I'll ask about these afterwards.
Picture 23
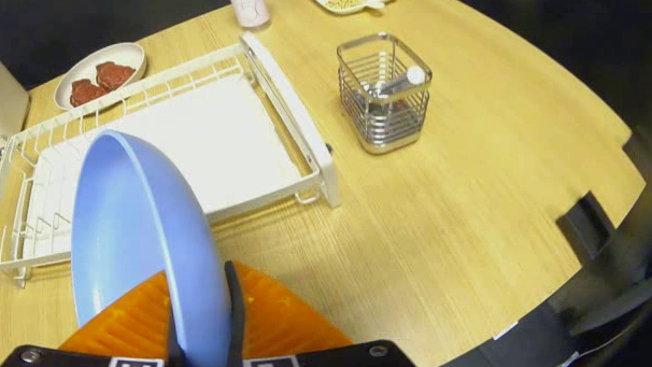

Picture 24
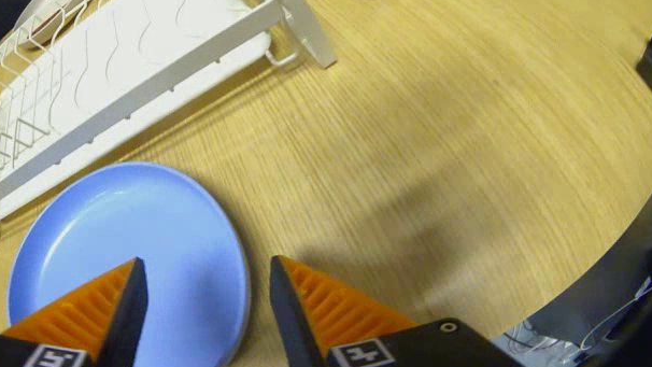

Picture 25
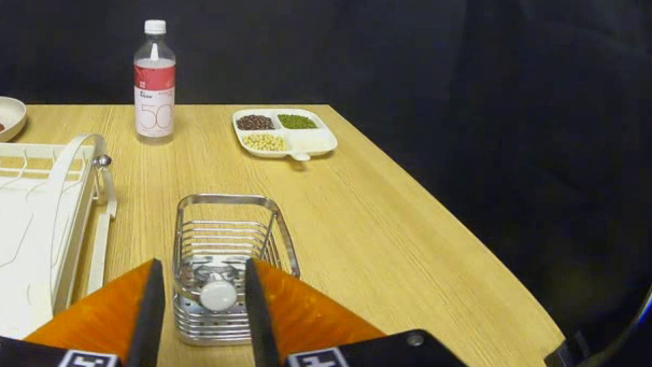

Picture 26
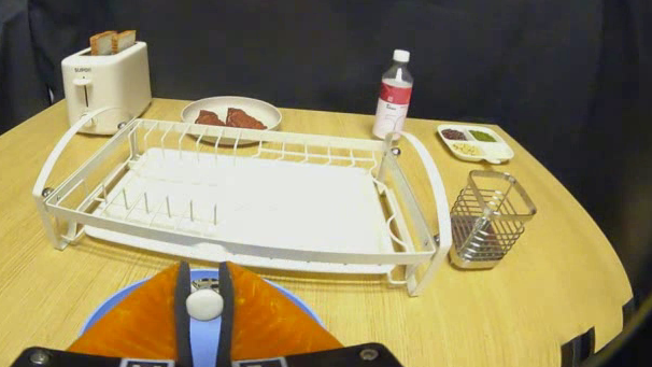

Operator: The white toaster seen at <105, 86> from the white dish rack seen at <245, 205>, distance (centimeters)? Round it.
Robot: The straight-line distance between the white toaster seen at <105, 86> and the white dish rack seen at <245, 205> is 32 cm.
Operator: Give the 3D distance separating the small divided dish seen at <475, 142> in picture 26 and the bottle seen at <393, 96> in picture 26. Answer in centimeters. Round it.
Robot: The distance of the small divided dish seen at <475, 142> in picture 26 from the bottle seen at <393, 96> in picture 26 is about 22 cm.
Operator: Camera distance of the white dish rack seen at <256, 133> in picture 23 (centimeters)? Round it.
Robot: The depth of the white dish rack seen at <256, 133> in picture 23 is 40 cm.
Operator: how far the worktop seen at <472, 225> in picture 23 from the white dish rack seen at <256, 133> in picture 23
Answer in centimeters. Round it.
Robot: Measured in 3D, the distance from the worktop seen at <472, 225> in picture 23 to the white dish rack seen at <256, 133> in picture 23 is 27 cm.
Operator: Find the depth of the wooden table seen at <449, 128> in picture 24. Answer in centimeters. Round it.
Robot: The camera is separated from the wooden table seen at <449, 128> in picture 24 by 18 cm.
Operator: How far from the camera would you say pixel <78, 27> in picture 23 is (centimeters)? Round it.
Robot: The camera is separated from pixel <78, 27> in picture 23 by 57 cm.
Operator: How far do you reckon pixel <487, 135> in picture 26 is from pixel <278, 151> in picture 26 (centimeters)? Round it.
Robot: A straight line from pixel <487, 135> in picture 26 to pixel <278, 151> in picture 26 would be 48 cm long.
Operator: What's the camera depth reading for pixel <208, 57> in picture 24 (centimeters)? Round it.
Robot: The scene depth at pixel <208, 57> in picture 24 is 15 cm.
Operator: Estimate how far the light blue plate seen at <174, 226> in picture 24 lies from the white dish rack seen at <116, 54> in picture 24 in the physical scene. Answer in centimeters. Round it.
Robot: The distance separating the white dish rack seen at <116, 54> in picture 24 and the light blue plate seen at <174, 226> in picture 24 is roughly 23 cm.
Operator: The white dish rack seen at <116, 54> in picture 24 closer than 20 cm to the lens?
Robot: no
